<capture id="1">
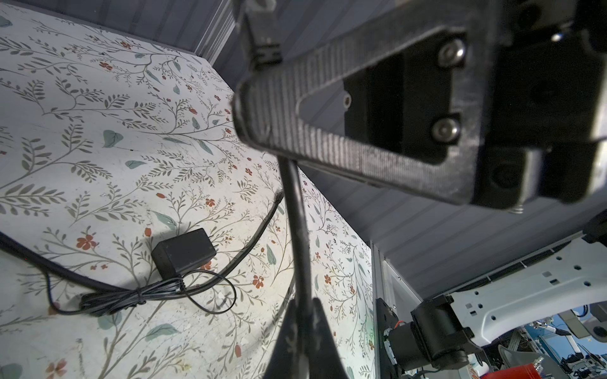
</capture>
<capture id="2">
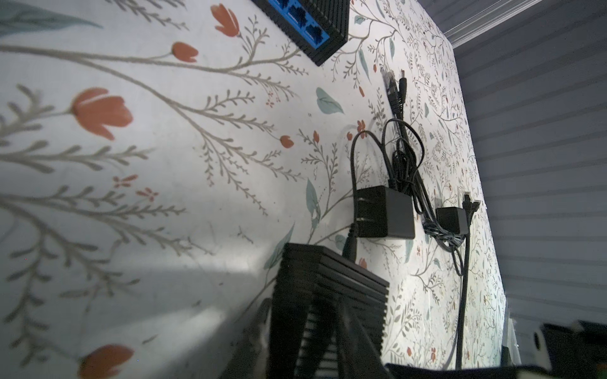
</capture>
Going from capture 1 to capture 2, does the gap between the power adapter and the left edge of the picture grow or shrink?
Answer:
grow
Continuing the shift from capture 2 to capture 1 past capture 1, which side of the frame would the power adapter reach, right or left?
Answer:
left
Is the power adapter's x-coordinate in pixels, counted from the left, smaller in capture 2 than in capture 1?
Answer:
no
